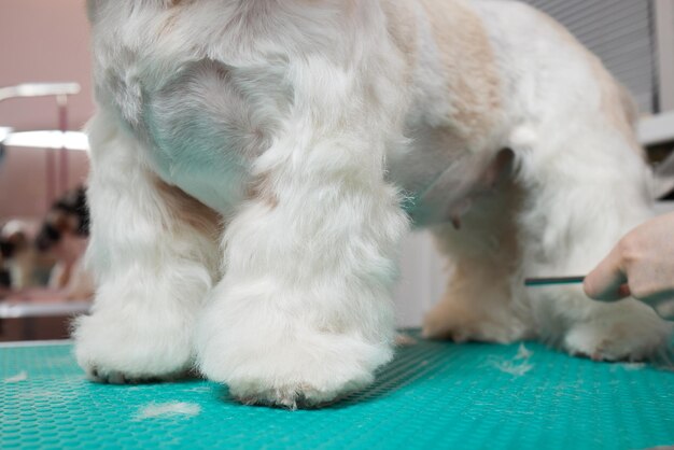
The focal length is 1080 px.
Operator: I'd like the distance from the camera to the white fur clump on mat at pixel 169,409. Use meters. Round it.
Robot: Approximately 0.48 m.
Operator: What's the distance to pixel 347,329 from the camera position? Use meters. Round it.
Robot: About 0.50 m.
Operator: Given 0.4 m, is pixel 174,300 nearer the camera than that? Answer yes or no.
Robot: no
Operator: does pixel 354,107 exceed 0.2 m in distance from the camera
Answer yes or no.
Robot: yes
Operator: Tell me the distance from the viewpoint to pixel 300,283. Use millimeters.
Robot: I'd say 489 mm.
